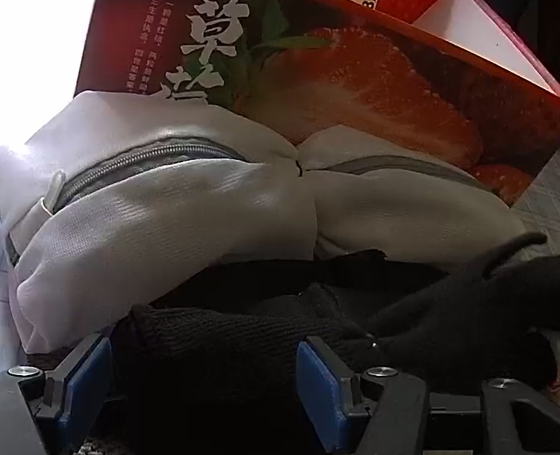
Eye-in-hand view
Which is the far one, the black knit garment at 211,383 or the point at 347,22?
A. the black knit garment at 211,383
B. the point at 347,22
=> B.
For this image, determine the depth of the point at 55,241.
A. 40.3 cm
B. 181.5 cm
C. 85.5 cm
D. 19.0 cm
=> D.
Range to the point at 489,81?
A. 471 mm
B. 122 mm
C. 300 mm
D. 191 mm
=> C.
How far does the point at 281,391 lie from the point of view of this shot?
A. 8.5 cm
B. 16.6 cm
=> B.
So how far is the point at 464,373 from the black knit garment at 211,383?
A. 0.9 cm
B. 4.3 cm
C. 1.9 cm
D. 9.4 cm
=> D.
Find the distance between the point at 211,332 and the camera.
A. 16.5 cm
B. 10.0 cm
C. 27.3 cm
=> A.
